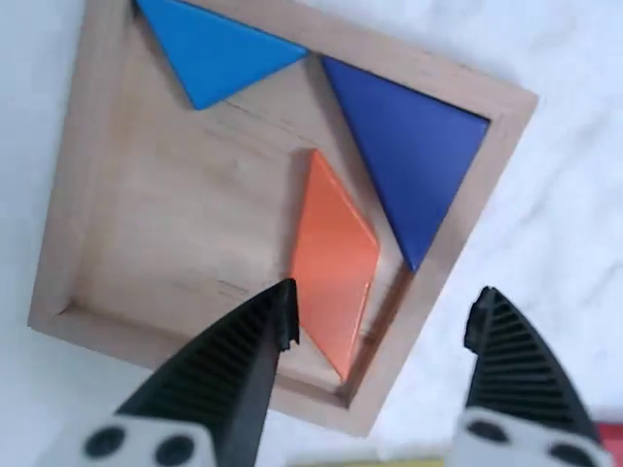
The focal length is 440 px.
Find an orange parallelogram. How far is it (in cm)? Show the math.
Pixel: (334, 258)
Opposite edges: (290, 258), (375, 274)
Apparent size = √((375 − 290)² + (274 − 258)²) = 86 px
Actual size ≈ 2.5 cm
Depth = focal length × actual size ÷ apparent size = 440 × 2.5 ÷ 86 = 12.8 cm
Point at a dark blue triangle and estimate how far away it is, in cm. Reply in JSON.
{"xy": [414, 155], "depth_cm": 11.7}
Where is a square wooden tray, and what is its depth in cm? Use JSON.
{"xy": [72, 225], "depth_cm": 13.0}
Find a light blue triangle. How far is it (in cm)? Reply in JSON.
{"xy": [210, 48], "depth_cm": 11.0}
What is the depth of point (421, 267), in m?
0.128
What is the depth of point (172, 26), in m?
0.108
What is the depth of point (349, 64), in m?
0.111
